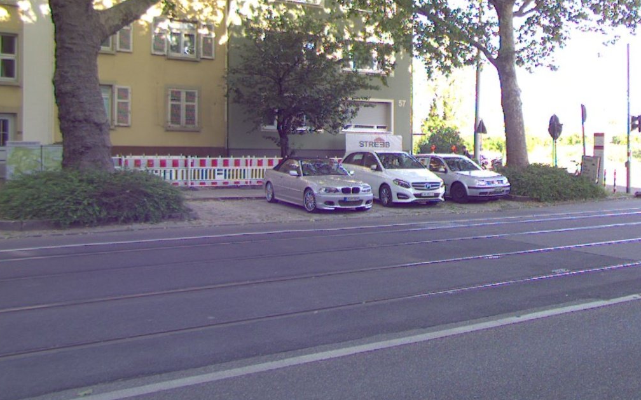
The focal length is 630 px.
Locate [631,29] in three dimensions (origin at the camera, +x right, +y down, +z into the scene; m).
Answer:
(13.17, -6.90, 24.90)

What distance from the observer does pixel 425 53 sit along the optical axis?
2347cm

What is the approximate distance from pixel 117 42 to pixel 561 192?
1829cm

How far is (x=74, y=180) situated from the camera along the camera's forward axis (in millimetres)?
13992

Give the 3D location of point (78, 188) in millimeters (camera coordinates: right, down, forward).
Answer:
(-4971, -256, 13595)

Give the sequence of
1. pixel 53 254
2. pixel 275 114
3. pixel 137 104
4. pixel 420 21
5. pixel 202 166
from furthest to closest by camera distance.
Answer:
pixel 137 104 → pixel 275 114 → pixel 202 166 → pixel 420 21 → pixel 53 254

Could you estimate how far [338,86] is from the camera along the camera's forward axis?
26.9m

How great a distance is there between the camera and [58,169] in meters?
14.4

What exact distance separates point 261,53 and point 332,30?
3604 mm

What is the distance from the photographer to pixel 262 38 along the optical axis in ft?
75.0

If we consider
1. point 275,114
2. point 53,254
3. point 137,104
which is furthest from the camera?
point 137,104

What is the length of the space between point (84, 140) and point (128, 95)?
41.1 ft

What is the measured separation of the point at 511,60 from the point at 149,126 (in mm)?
15060

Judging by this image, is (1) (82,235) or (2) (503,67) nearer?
(1) (82,235)

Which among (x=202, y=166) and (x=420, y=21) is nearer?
(x=420, y=21)

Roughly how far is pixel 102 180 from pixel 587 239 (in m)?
9.83

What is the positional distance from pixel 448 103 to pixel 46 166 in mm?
55050

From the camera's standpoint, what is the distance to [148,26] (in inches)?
1047

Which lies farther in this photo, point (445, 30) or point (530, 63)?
point (530, 63)

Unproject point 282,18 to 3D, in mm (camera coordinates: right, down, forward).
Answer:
(-1544, -7197, 25580)

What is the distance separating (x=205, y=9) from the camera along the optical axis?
1088 inches

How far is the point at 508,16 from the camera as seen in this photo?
22110mm

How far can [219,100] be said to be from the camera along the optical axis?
28209mm
